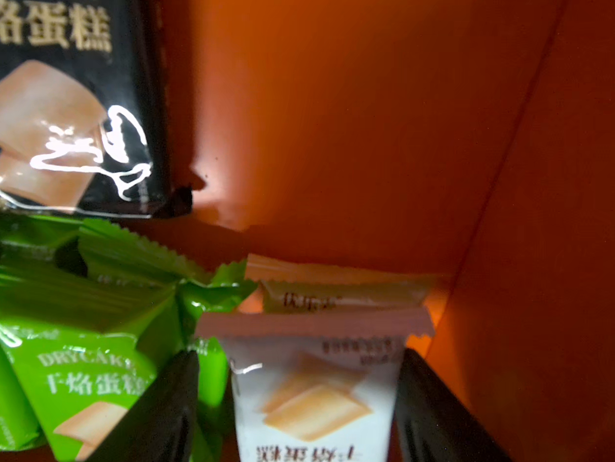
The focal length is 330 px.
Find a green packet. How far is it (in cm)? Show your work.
Pixel: (89, 338)
Endpoints: (15, 373), (173, 294)
Apparent span = √((173 − 15)² + (373 − 294)²) = 177 px
Actual span ≈ 4.8 cm
Depth = focal length × actual span / apparent span = 330 × 4.8 / 177 = 8.9 cm
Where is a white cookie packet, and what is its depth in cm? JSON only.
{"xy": [315, 366], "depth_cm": 8.2}
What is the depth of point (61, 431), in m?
0.10
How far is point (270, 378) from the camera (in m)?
0.08
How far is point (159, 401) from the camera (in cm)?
7.5
